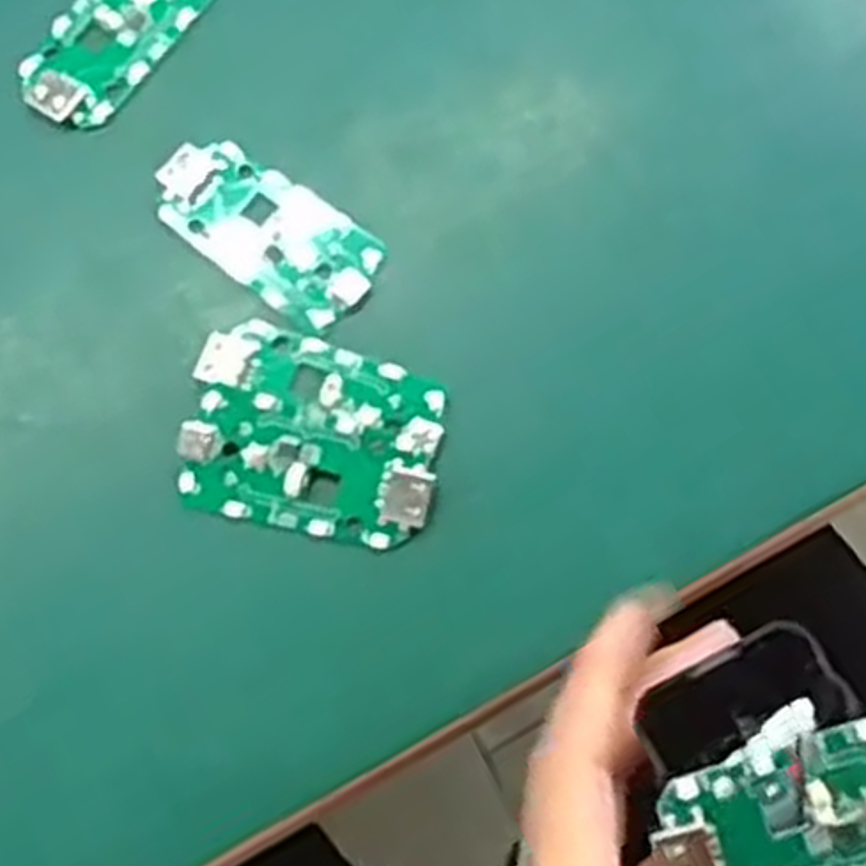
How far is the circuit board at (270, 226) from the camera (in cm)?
35.5
